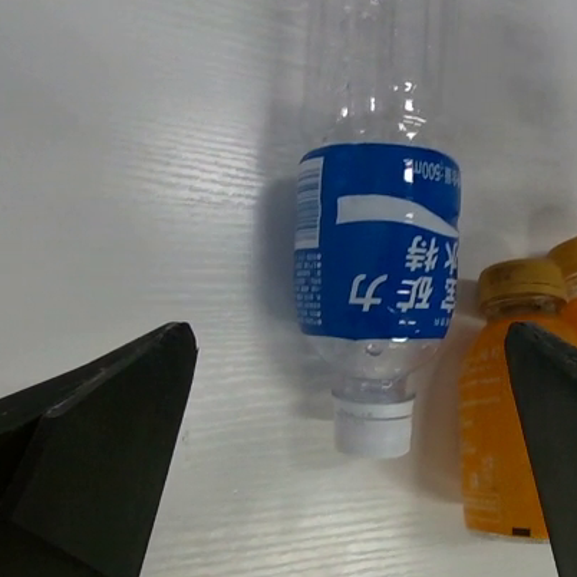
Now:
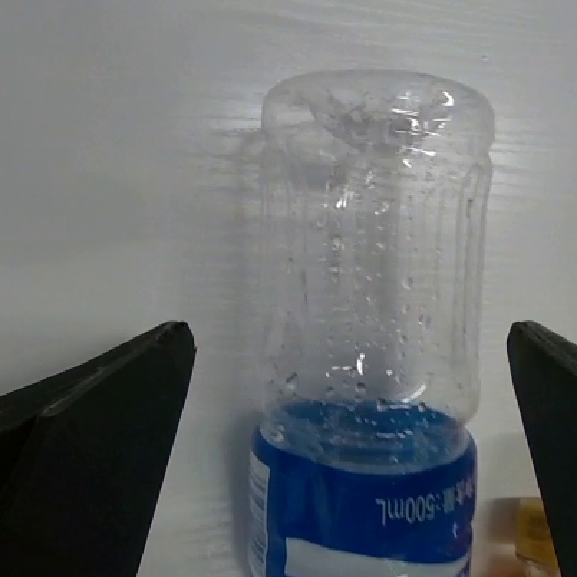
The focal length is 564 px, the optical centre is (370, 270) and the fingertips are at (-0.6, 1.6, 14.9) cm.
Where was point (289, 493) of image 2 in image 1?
[338, 168]
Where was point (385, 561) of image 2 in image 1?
[407, 201]
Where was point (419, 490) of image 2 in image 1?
[430, 159]
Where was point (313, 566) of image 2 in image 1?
[357, 211]
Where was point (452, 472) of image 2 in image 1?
[449, 161]
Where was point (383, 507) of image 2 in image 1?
[408, 164]
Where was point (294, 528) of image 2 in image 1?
[343, 190]
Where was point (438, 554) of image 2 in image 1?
[440, 213]
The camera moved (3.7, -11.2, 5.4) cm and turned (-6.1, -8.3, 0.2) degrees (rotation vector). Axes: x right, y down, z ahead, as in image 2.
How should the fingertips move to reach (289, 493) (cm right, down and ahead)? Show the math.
Match in image 1: (338, 168)
Lens distortion: small
With the camera's turn undone = (338, 168) rotated by (6.1, 8.3, -0.2) degrees = (420, 104)
Parallax in y = 104 − 493 = -389 px
Pixels from centre = 104 − 270 = -166 px
Depth = (focal length × move down − pixels from centre × move ahead) ÷ parallax = (564 × (-11.2) − (-166) × 5.4) ÷ (-389) = (-6316.8 − (-896.4)) ÷ (-389) = -5420.4 ÷ (-389) = 13.9 cm
Right of the camera = (x − centre x) × depth ÷ focal length = (289 − 370) × 13.9 ÷ 564 = -2.0 cm
Down from the camera = (y − centre y) × depth ÷ focal length = (493 − 270) × 13.9 ÷ 564 = 5.5 cm
Offset = (right, down, depth) − fingertips = (-2.0, 5.5, 13.9) − (-0.6, 1.6, 14.9) = (-1.4, 3.9, -1.0) cm
Would the fingertips close on that exact spot? maybe
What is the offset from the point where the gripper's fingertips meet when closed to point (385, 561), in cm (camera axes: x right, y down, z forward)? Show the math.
Match in image 1: (407, 201)
Lens distortion: small
With the camera's turn undone = (407, 201) rotated by (6.1, 8.3, -0.2) degrees = (492, 137)
Parallax in y = 137 − 561 = -424 px
Pixels from centre = 137 − 270 = -133 px
Depth = (focal length × move down − pixels from centre × move ahead) ÷ parallax = (564 × (-11.2) − (-133) × 5.4) ÷ (-424) = (-6316.8 − (-718.2)) ÷ (-424) = -5598.6 ÷ (-424) = 13.2 cm
Right of the camera = (x − centre x) × depth ÷ focal length = (385 − 370) × 13.2 ÷ 564 = 0.4 cm
Down from the camera = (y − centre y) × depth ÷ focal length = (561 − 270) × 13.2 ÷ 564 = 6.8 cm
Offset = (right, down, depth) − fingertips = (0.4, 6.8, 13.2) − (-0.6, 1.6, 14.9) = (1.0, 5.2, -1.7) cm
Would the fingertips close on that exact spot? no
